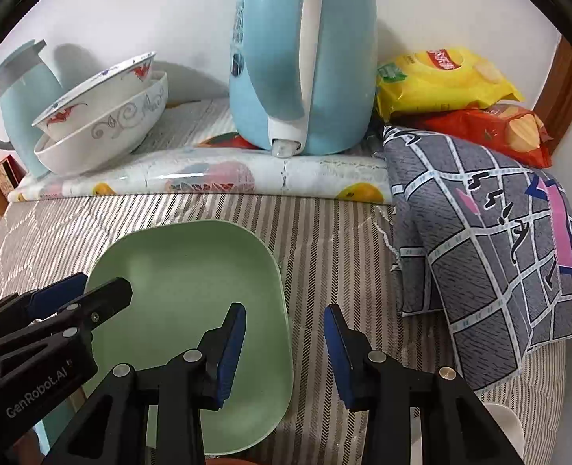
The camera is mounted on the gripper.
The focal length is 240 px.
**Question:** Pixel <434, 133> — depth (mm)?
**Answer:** I'd estimate 151 mm.

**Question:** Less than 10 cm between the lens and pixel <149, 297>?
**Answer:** No

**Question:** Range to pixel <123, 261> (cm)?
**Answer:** Roughly 15.0 cm.

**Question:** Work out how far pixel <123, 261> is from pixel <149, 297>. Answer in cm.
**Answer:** Looks like 3.3 cm.

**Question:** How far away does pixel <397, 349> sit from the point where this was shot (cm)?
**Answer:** Estimated at 13.4 cm.

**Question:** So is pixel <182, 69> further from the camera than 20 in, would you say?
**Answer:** No

